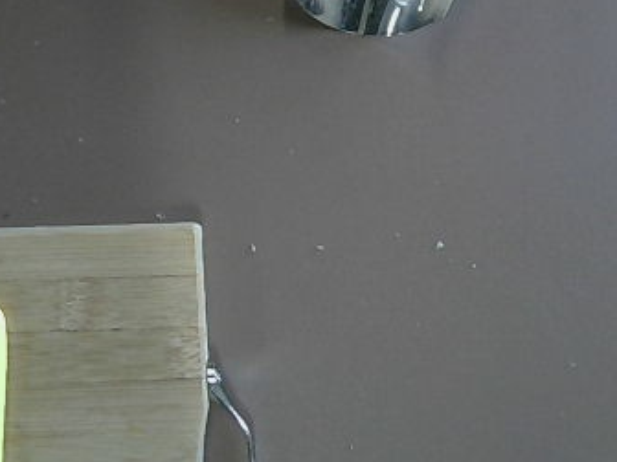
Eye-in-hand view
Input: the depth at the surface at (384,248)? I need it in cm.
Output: 36.9 centimetres.
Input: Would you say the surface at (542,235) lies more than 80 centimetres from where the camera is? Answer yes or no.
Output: No.
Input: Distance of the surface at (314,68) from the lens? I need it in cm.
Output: 35.8 centimetres.
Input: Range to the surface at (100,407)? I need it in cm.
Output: 36.3 centimetres.
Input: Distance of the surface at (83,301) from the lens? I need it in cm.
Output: 35.6 centimetres.
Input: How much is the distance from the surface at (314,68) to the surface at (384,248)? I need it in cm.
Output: 8.3 centimetres.
